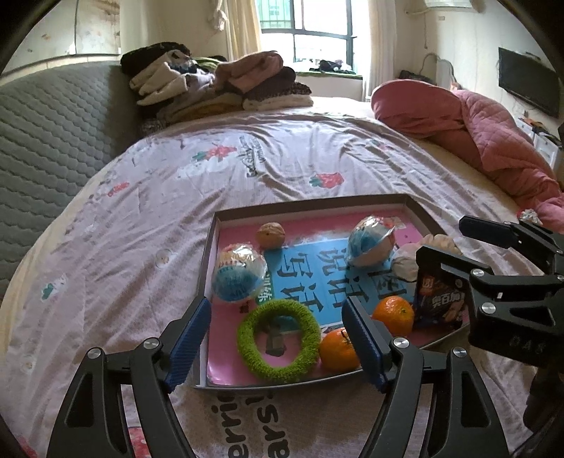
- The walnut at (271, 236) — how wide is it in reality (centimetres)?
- 3.5 cm
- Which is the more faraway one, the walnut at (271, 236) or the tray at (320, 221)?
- the tray
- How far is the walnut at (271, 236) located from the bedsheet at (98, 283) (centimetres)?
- 25.8 cm
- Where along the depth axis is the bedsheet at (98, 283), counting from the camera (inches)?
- 8.9 in
